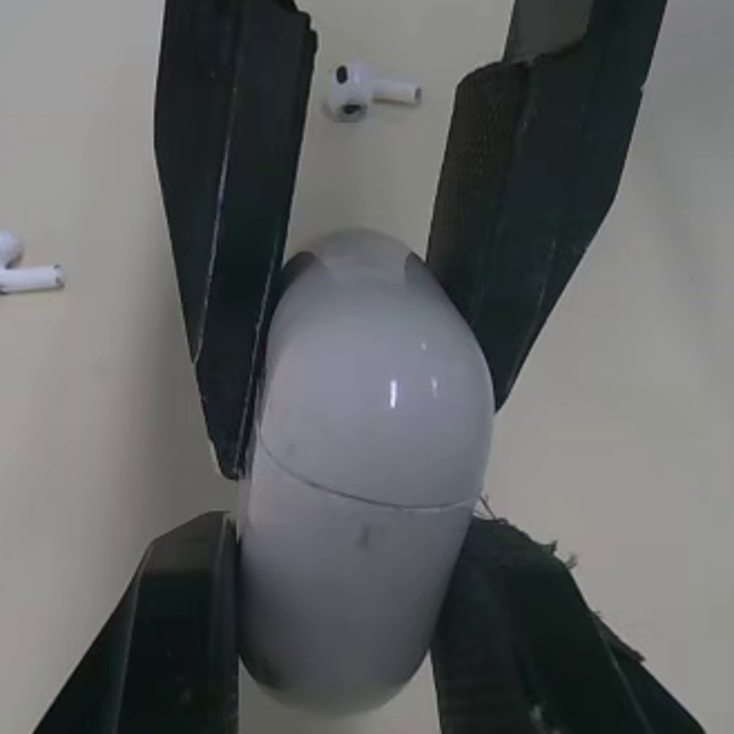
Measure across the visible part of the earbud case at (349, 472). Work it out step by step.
Physical span ≈ 2.0 cm
Endpoints: (253, 457), (478, 493)
Span in the image = √((478 - 253)² + (493 - 457)²) = 228 px
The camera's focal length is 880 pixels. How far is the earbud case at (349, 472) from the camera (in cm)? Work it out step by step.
Depth = focal length × physical span / span in the image = 880 × 2.0 / 228 = 7.7 cm
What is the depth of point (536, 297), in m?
0.087
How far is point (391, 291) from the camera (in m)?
0.079
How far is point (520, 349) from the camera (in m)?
0.090
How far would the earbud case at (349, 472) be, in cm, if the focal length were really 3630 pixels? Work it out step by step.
Depth = focal length × physical span / span in the image = 3630 × 2.0 / 228 = 31.8 cm
